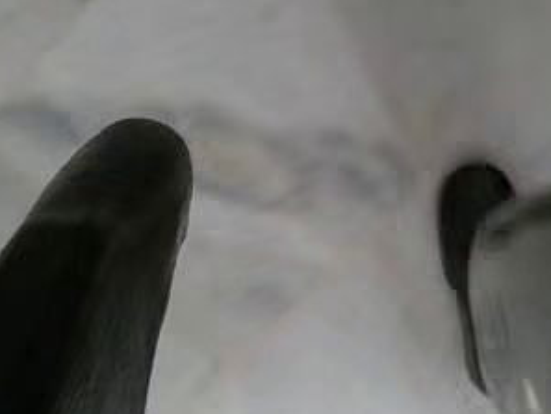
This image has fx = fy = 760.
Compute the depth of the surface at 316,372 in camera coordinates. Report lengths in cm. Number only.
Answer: 66.4
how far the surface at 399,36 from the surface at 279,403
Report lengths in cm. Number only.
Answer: 33.2
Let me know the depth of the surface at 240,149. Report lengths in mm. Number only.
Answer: 648
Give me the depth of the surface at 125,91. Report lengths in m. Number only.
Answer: 0.661
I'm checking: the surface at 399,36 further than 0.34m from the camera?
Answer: Yes.
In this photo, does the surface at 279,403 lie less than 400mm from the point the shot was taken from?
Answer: No.
